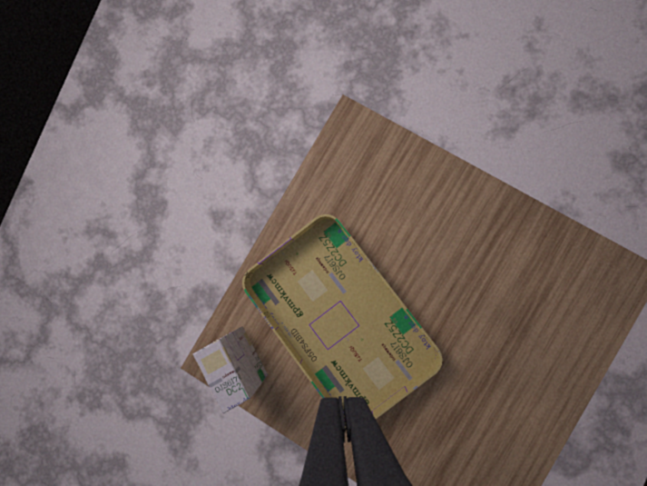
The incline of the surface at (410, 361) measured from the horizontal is 0°.
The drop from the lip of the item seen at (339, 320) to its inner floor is 23 millimetres.
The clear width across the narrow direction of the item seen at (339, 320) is 112 millimetres.
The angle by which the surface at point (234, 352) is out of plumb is 0°.
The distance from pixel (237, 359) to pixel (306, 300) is 92 millimetres.
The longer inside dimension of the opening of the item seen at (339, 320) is 182 millimetres.
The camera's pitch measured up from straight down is 5°.
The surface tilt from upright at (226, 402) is 90°.
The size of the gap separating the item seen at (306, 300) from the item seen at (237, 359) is 29 millimetres.
